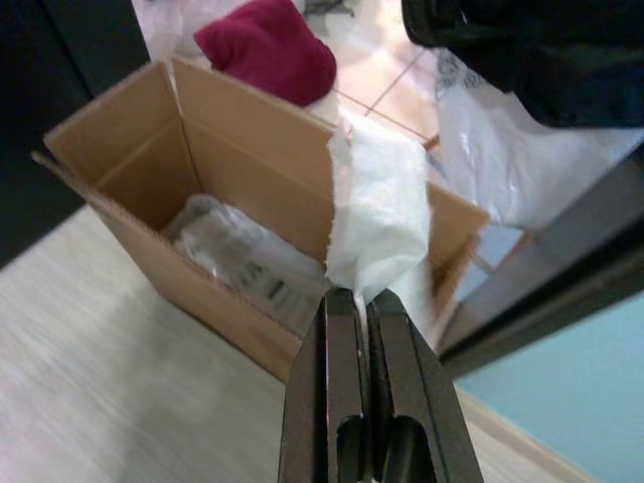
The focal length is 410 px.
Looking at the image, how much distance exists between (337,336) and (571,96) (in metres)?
0.522

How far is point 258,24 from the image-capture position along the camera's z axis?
888 millimetres

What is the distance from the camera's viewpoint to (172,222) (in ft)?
2.194

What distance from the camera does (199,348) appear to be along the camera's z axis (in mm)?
707

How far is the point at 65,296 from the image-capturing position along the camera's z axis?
2.404 ft

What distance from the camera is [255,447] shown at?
2.094 feet

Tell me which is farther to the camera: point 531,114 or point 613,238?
point 531,114

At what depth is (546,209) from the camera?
1.920ft

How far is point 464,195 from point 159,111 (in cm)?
49.9

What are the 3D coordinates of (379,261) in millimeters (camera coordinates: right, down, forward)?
(13, 6, 95)

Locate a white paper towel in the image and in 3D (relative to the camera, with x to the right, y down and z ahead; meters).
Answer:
[381,205], at (0.013, -0.007, 0.092)

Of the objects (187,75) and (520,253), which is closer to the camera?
(187,75)

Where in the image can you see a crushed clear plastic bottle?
[226,250]

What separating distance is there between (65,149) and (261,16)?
614mm

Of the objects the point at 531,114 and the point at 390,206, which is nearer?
the point at 390,206

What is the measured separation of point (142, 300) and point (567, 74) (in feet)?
2.398

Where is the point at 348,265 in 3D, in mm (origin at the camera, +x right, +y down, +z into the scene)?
(6, 7, 97)

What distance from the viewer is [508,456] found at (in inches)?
26.13

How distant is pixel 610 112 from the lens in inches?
18.42
